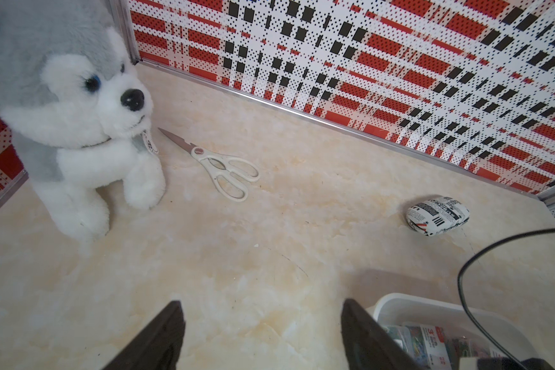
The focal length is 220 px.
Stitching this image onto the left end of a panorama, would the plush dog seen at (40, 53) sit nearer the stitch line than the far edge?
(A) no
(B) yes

(A)

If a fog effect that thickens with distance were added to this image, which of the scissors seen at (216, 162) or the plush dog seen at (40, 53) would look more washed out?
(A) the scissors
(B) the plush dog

(A)

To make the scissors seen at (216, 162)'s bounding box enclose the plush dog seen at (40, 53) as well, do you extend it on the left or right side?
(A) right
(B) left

(B)

